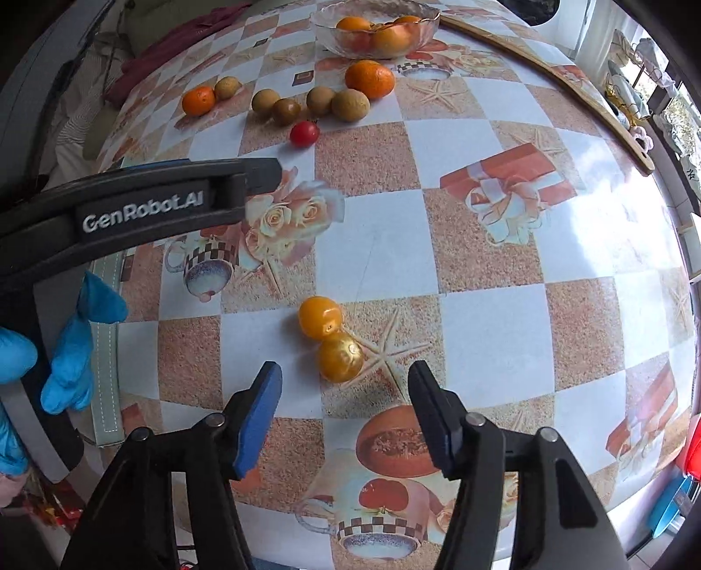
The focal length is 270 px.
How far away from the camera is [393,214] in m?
0.15

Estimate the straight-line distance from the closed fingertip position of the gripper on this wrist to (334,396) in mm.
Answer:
18

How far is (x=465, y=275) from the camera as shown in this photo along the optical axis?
0.13m

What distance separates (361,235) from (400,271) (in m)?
0.03

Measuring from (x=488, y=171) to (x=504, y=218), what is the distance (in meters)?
0.04

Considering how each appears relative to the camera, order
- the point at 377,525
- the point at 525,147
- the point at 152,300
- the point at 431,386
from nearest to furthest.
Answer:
1. the point at 431,386
2. the point at 377,525
3. the point at 525,147
4. the point at 152,300

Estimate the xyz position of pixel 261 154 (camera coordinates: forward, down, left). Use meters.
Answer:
(0.180, -0.111, 0.064)

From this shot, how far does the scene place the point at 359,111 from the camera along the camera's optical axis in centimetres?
15.2

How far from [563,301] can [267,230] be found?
187 millimetres

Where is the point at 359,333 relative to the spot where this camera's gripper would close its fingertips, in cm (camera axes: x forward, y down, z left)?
(1.1, -1.8, -0.7)

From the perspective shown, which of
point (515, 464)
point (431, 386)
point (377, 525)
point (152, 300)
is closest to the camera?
point (515, 464)

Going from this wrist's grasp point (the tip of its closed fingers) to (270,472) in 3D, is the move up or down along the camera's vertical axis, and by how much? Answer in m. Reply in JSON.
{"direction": "down", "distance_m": 0.068}

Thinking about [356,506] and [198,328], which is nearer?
[356,506]

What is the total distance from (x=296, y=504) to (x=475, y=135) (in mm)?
266

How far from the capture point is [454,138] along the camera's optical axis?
150mm

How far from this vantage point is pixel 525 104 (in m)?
0.14

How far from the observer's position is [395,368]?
5.25 inches

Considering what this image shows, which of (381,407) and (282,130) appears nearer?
(381,407)

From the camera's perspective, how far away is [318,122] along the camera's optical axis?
17.5 centimetres

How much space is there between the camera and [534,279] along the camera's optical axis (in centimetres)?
12.5

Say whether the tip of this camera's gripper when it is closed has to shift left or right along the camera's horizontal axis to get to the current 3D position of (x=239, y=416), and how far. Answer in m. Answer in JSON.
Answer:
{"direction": "left", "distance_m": 0.035}

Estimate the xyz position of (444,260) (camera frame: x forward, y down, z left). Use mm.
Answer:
(138, -21, -55)

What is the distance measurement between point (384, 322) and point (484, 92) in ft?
0.69

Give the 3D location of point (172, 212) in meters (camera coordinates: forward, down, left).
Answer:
(0.065, -0.025, 0.050)

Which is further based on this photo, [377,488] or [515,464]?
[377,488]

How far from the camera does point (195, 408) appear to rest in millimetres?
153

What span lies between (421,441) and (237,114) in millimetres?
300
